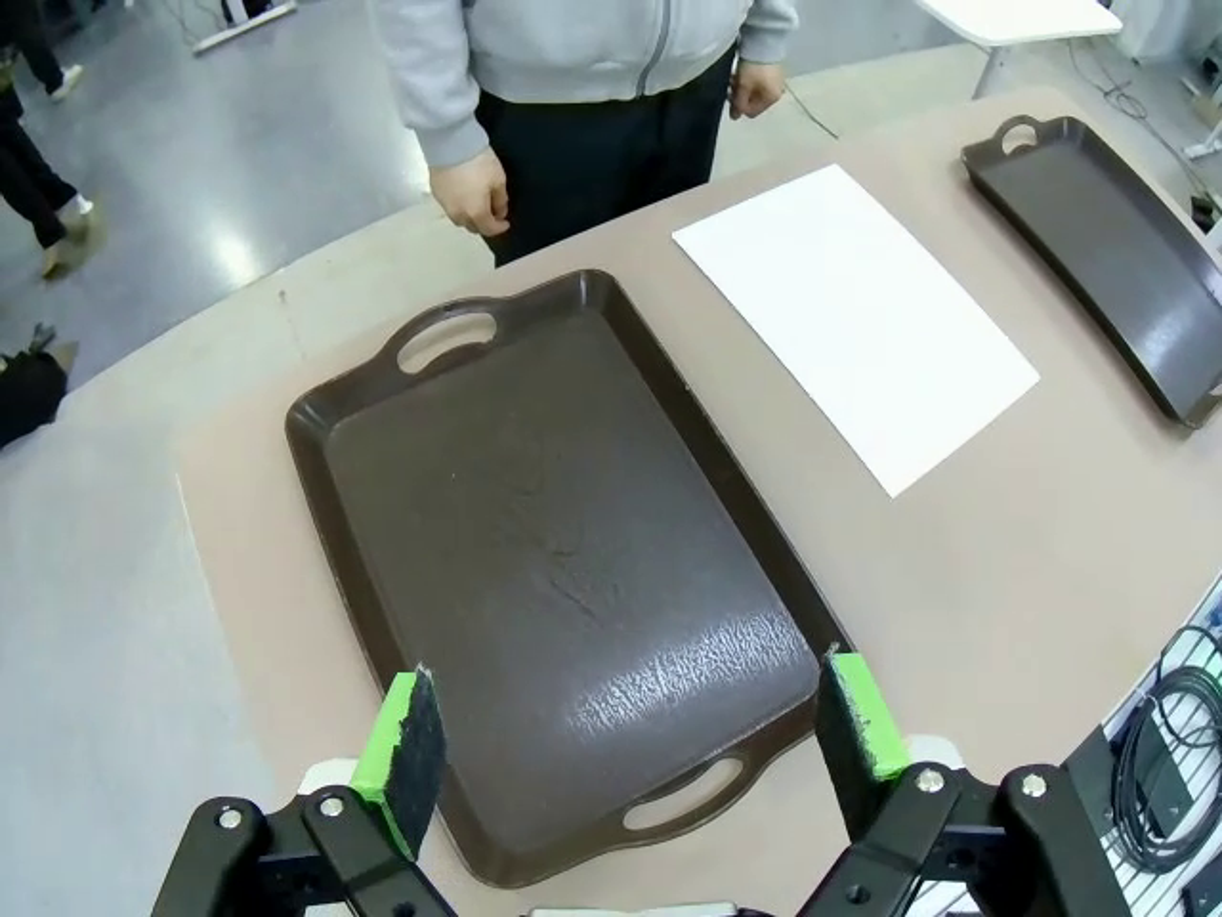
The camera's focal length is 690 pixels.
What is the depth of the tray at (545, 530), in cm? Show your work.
Actual span ~ 28.7 cm
Edge pixels: (369, 660), (747, 481)
Apparent span = sqrt((747 - 369)**2 + (660 - 481)**2) = 418 px
Distance from the camera = focal length * actual span / apparent span = 690 * 28.7 / 418 = 47.4 cm
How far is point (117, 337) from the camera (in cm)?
167.5
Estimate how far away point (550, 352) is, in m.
0.54
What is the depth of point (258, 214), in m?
1.86
